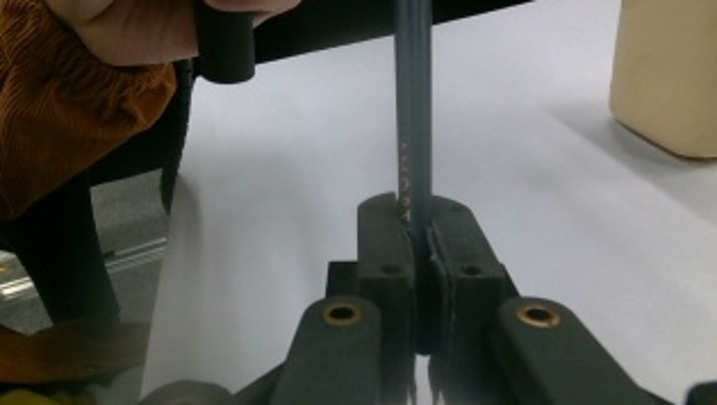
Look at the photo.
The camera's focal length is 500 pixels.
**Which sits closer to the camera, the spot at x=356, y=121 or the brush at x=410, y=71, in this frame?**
brush at x=410, y=71

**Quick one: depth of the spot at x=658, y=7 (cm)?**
25.6

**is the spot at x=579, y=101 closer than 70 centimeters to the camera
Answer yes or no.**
yes

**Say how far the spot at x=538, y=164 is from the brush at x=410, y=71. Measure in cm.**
24.5

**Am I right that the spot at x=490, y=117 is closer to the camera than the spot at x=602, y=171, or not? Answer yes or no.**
no

